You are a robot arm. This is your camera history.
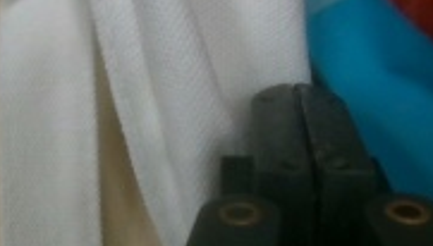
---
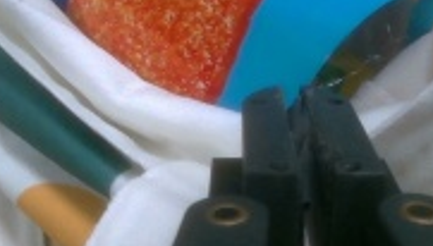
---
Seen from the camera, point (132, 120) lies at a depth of 0.149 m.
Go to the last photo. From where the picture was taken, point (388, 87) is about 0.169 m away.
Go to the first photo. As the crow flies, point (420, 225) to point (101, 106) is 0.101 m.
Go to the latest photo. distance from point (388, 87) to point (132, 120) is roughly 0.084 m
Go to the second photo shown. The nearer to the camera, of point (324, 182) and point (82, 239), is point (324, 182).
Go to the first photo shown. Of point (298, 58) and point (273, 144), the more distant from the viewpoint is point (298, 58).
